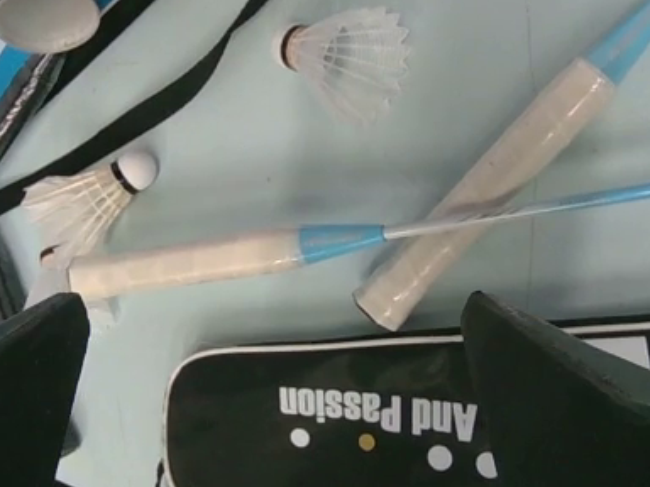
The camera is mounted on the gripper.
[INFO] depth reading for the surface at (197, 195): 0.429m
[INFO] closer one (the surface at (170, 36), the surface at (434, 279)): The surface at (434, 279)
[INFO] the surface at (187, 175) distance from lens: 0.433m
